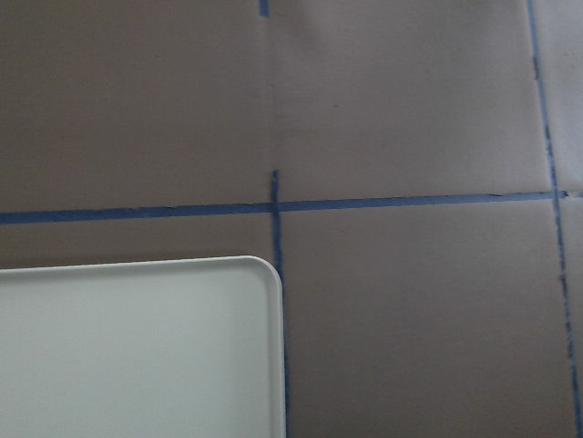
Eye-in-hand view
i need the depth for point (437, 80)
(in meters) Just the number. 0.528
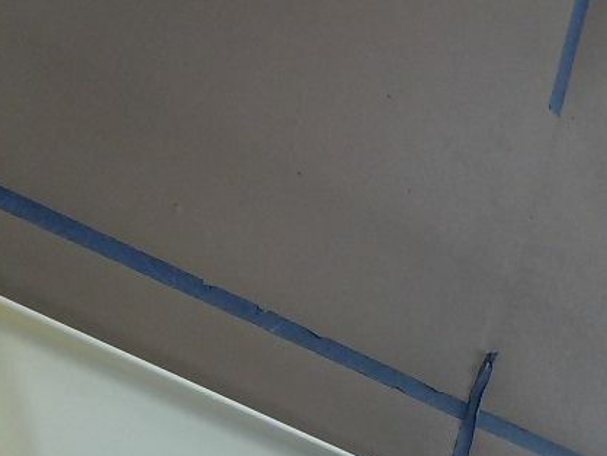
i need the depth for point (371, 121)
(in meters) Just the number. 0.393
